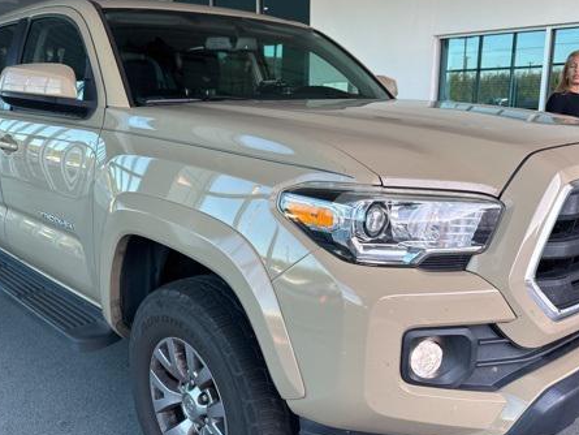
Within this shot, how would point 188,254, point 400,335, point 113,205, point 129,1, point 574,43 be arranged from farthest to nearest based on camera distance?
1. point 574,43
2. point 129,1
3. point 113,205
4. point 188,254
5. point 400,335

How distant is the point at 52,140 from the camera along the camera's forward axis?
3000 mm

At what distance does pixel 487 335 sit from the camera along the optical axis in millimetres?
1729

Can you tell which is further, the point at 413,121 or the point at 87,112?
the point at 87,112

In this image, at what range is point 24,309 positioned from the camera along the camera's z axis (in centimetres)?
320

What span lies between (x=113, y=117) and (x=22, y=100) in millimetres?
694

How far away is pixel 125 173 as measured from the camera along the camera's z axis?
2.43 m

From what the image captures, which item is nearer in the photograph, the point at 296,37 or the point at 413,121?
the point at 413,121

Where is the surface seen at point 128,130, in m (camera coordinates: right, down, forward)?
(-0.64, -0.34, 2.52)

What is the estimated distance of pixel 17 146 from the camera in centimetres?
333

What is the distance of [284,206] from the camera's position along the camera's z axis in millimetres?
1806

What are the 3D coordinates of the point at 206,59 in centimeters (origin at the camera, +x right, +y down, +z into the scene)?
(-42, -79, 318)

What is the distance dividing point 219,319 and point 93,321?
3.54 ft

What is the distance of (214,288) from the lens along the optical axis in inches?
84.7

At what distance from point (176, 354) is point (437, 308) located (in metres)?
1.06

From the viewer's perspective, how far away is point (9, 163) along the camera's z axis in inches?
136

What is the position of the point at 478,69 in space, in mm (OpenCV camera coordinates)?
(2345, -1830, 7877)

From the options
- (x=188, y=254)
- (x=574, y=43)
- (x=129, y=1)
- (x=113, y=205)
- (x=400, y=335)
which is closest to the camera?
(x=400, y=335)

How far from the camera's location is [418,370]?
66.8 inches

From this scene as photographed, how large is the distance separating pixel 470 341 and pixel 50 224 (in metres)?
2.23

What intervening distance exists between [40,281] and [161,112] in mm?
1556

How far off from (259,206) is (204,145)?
1.37 feet
